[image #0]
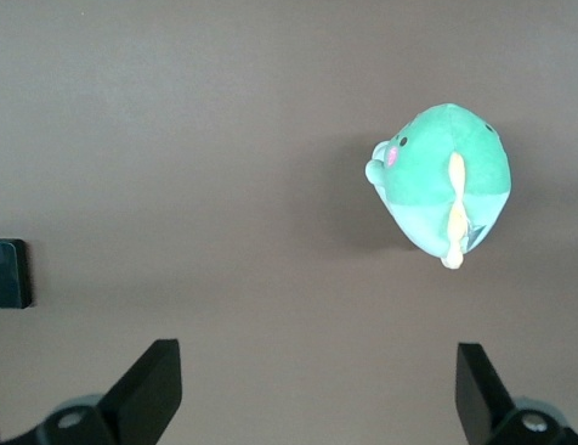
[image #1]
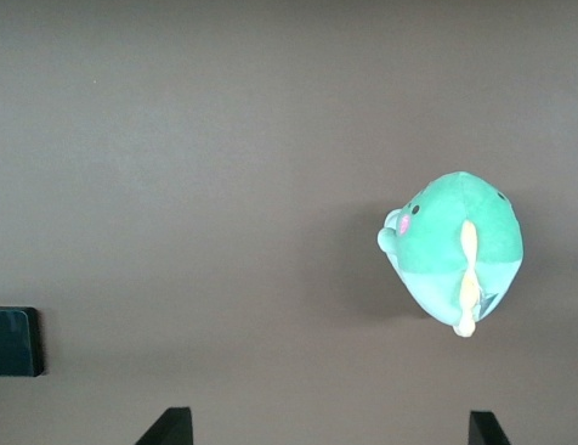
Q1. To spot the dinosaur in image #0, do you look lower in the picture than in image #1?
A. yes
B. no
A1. B.

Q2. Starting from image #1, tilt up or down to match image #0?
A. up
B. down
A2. B.

